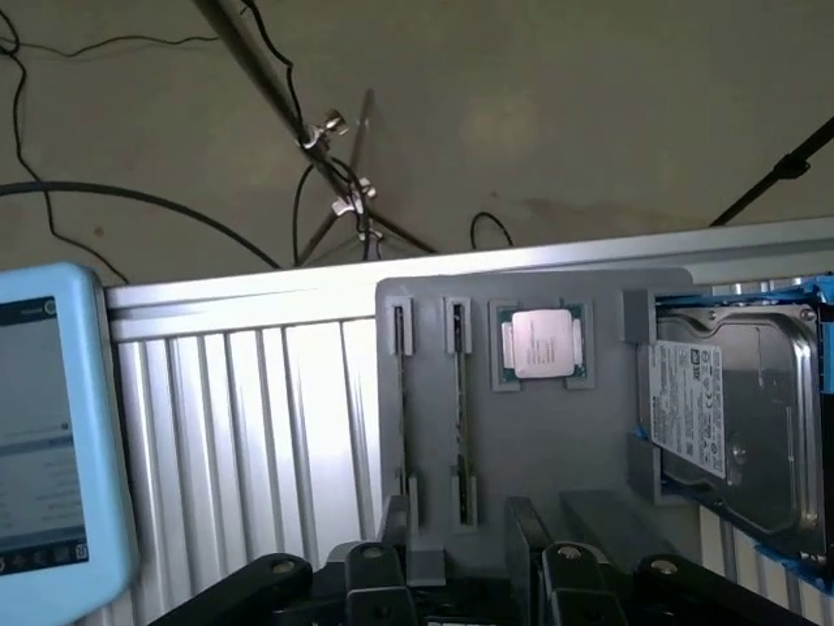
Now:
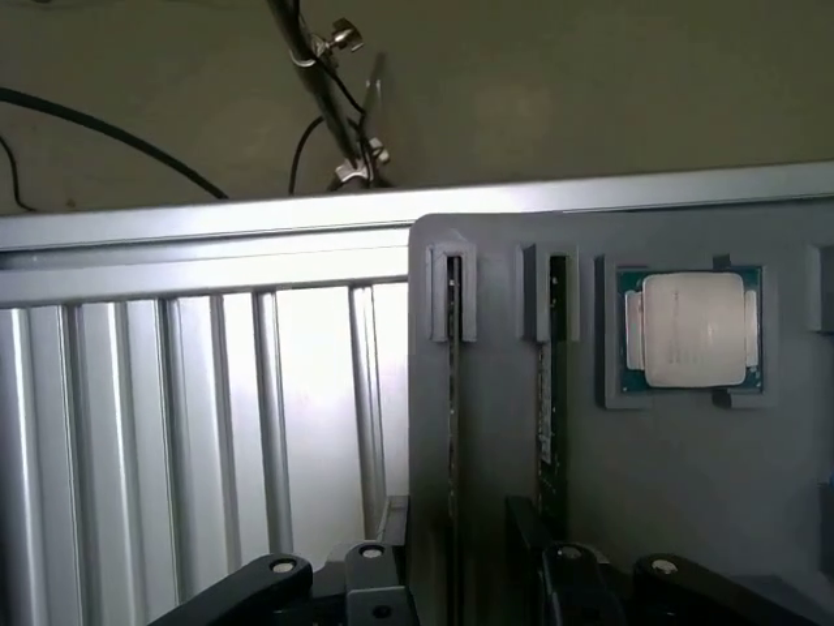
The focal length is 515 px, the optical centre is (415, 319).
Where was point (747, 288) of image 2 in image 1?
[574, 318]
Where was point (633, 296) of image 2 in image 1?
[507, 325]
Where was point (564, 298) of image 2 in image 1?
[461, 328]
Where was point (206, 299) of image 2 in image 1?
[253, 332]
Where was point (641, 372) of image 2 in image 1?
[513, 369]
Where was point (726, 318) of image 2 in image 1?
[561, 336]
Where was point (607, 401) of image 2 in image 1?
[494, 387]
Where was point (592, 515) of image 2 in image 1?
[490, 457]
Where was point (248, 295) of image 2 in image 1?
[278, 329]
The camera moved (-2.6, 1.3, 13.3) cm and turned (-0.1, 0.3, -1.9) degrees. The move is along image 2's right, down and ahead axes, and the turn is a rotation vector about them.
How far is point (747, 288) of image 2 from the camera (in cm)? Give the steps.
Match in image 1: (574, 318)
Lens distortion: small
With the camera's turn undone = (574, 318) rotated by (0.1, -0.3, 1.9) degrees = (571, 322)
Disparity in x = 571 - 747 = -176 px
Pixels from centre = 571 - 415 = 156 px
Depth = (focal length * move right - pixels from centre * move ahead) / disparity = (515 * (-2.6) - 156 * 13.3) / (-176) = (-1339 - 2074.8) / (-176) = -3413.8 / (-176) = 19.4 cm
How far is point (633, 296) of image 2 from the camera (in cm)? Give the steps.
Match in image 1: (507, 325)
Lens distortion: small
With the camera's turn undone = (507, 325) rotated by (0.1, -0.3, 1.9) degrees = (504, 327)
Disparity in x = 504 - 633 = -129 px
Pixels from centre = 504 - 415 = 89 px
Depth = (focal length * move right - pixels from centre * move ahead) / disparity = (515 * (-2.6) - 89 * 13.3) / (-129) = (-1339 - 1183.7) / (-129) = -2522.7 / (-129) = 19.6 cm
